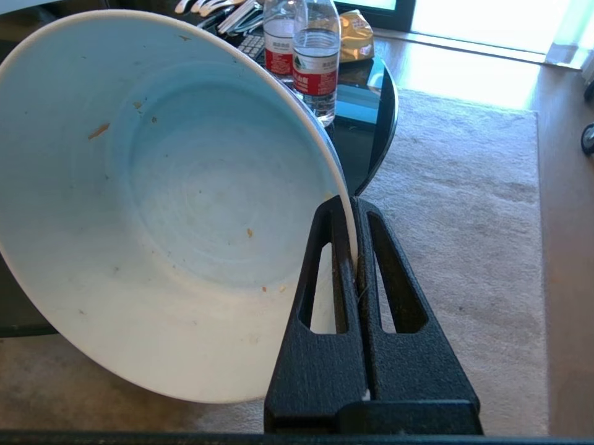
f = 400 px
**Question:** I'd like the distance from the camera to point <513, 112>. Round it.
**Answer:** approximately 1.4 metres

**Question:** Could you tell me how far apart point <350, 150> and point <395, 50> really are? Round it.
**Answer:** approximately 1.4 metres

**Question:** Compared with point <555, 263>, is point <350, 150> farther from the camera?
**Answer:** no

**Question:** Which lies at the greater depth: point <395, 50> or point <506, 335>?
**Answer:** point <395, 50>

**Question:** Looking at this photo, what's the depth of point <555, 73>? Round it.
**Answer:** approximately 1.6 metres

